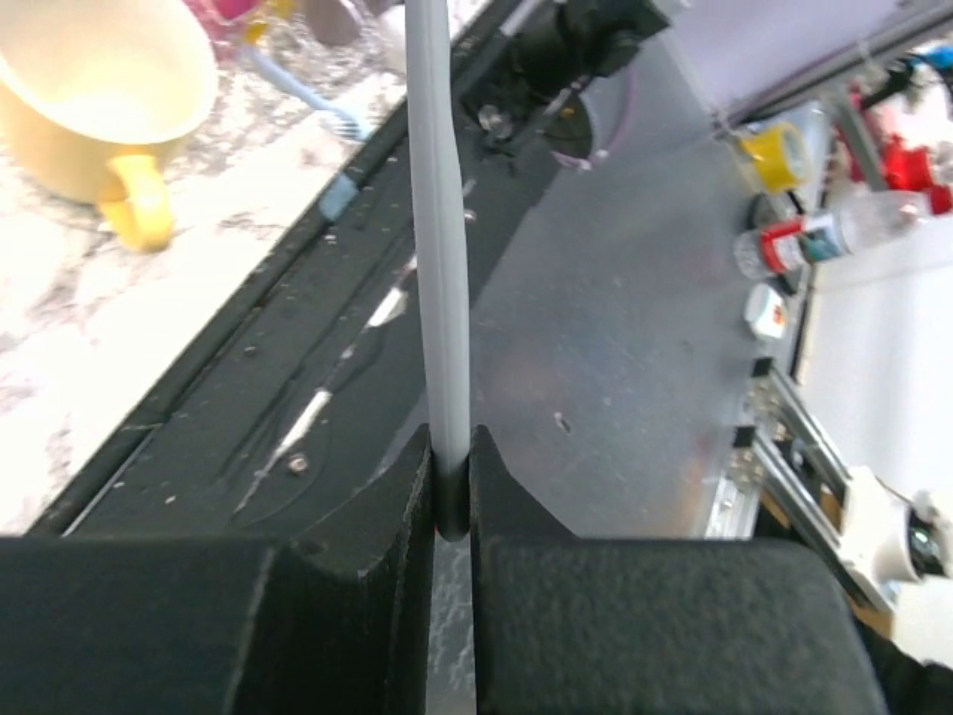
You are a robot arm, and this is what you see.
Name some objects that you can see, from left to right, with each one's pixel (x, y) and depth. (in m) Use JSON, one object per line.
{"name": "yellow mug", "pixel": [97, 97], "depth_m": 0.306}
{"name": "white plastic cap", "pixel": [766, 313], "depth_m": 0.748}
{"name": "yellow cup", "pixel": [779, 154], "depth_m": 0.823}
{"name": "clear plastic bottle", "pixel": [859, 224], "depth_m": 0.660}
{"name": "red plastic object", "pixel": [904, 169], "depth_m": 1.210}

